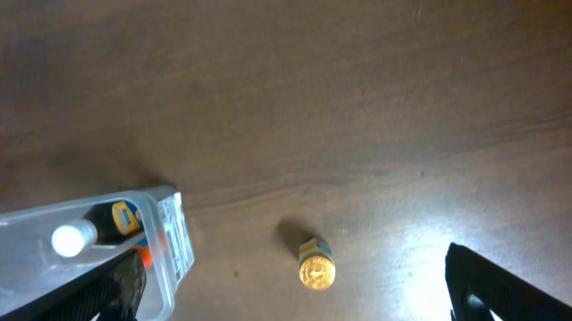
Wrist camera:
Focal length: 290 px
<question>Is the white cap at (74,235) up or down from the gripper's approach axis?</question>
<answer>Down.</answer>
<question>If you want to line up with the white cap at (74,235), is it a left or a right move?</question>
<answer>Left.</answer>
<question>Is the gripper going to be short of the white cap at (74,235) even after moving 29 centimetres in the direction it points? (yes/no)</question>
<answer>No.</answer>
